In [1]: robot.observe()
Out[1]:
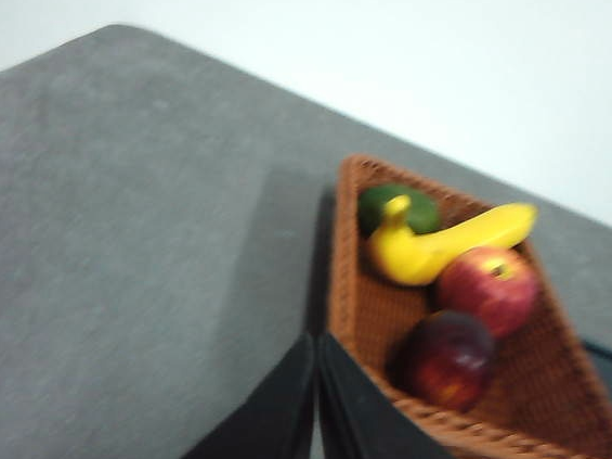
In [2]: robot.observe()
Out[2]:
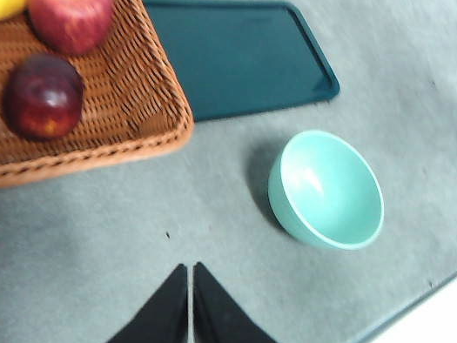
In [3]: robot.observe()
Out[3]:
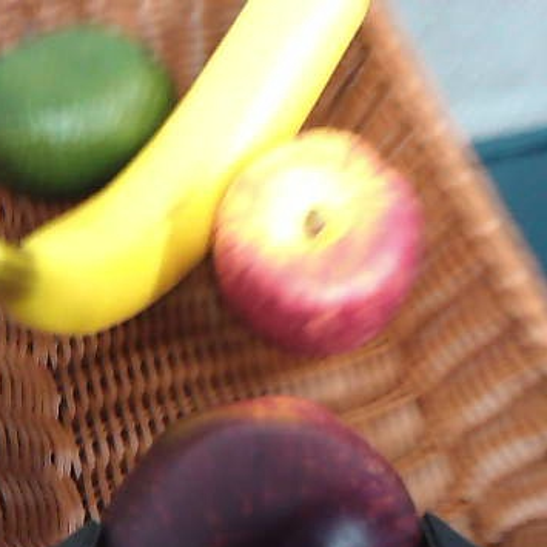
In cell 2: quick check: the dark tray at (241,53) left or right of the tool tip right
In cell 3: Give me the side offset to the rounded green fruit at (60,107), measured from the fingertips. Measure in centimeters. left: 7.1
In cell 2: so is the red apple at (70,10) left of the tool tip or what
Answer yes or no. yes
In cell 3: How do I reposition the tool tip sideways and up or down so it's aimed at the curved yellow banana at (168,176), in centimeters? left: 3.3 and up: 5.0
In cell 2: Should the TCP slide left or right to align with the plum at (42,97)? left
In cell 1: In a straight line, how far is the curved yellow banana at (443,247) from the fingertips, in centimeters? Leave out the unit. 30.4
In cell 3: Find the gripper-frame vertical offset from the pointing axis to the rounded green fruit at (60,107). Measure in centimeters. up: 7.1
